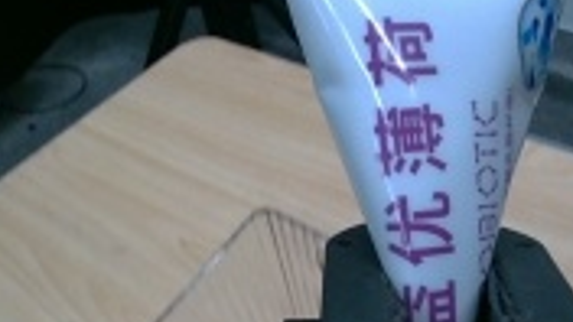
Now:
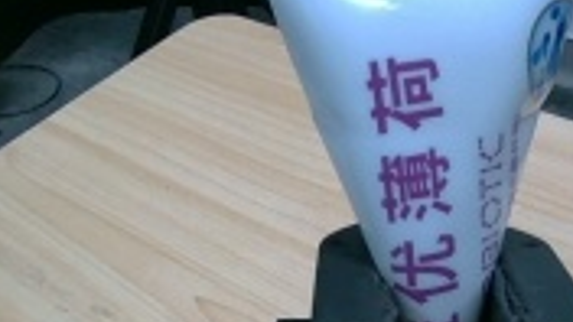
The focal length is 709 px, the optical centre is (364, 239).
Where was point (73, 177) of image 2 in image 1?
[99, 163]
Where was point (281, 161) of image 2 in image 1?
[242, 148]
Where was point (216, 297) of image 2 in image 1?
[193, 239]
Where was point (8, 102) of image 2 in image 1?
[40, 99]
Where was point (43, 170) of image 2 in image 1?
[78, 159]
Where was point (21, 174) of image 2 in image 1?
[63, 162]
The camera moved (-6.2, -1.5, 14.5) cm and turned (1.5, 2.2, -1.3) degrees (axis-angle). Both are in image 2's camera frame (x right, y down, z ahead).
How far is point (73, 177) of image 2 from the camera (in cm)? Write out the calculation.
In image 1: (99, 163)
Lens distortion: small
Corrected for the turn = (99, 163) rotated by (-1.5, -2.2, 1.3) degrees = (70, 174)
Parallax in x = 70 - 73 = -3 px, too small to triangulate
Depth by eye: about 34.4 cm
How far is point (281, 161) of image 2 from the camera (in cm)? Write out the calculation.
In image 1: (242, 148)
Lens distortion: small
Corrected for the turn = (242, 148) rotated by (-1.5, -2.2, 1.3) degrees = (216, 163)
Parallax in x = 216 - 281 = -65 px
Pixels from centre = 216 - 364 = -148 px
Depth = (focal length * move right - pixels from centre * move ahead) / parallax = (709 * (-6.2) - (-148) * 14.5) / (-65) = (-4395.8 - (-2146)) / (-65) = -2249.8 / (-65) = 34.6 cm
